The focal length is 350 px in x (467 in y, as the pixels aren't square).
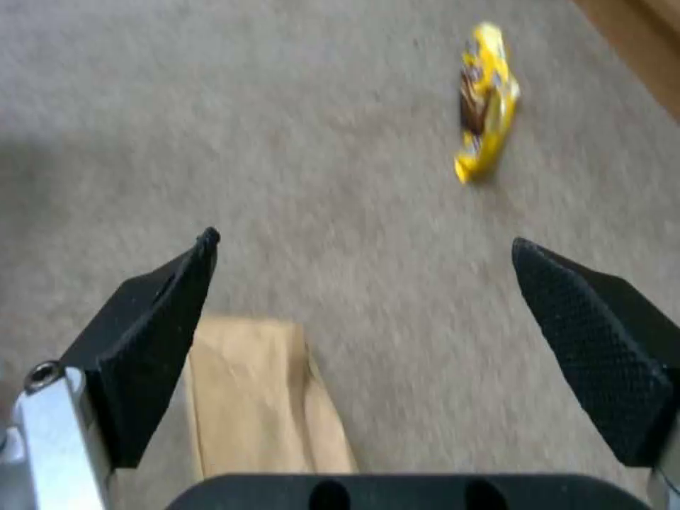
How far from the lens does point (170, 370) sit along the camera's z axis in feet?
0.301

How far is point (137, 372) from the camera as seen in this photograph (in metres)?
0.078

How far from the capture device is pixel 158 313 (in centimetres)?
8.5

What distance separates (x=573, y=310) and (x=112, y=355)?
114 millimetres

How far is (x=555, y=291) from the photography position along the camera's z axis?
101mm

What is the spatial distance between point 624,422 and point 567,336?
22 mm

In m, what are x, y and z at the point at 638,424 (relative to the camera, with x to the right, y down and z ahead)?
(0.066, 0.028, 0.074)

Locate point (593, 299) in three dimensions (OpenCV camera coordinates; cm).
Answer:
(6.5, 0.9, 8.7)

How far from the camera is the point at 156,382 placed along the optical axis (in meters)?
0.086

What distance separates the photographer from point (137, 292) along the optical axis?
9.0cm

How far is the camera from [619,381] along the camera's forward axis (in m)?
0.079

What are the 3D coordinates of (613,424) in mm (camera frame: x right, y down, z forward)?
(66, 31, 81)

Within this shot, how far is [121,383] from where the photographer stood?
0.237ft

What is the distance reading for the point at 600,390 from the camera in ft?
0.279
